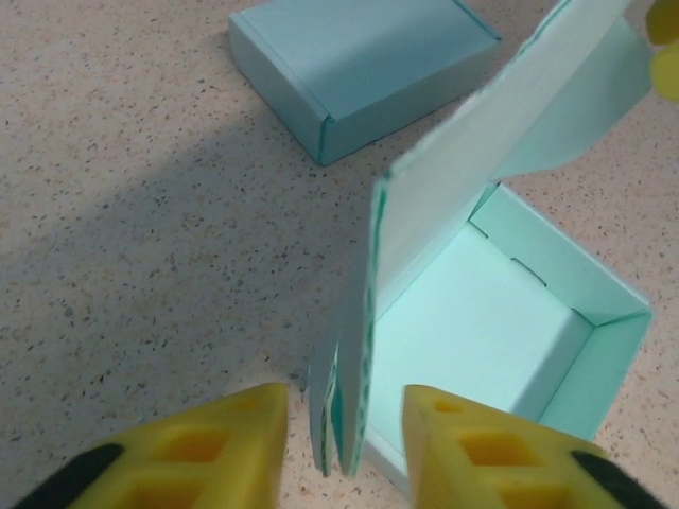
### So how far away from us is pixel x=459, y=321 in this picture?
It's roughly 23.3 centimetres from the lens.

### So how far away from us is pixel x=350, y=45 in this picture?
It's roughly 25.8 centimetres from the lens.

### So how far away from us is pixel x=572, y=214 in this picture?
It's roughly 27.9 centimetres from the lens.

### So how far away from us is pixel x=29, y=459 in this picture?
It's roughly 17.9 centimetres from the lens.

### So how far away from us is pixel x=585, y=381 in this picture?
It's roughly 21.4 centimetres from the lens.

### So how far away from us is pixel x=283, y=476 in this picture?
It's roughly 19.0 centimetres from the lens.

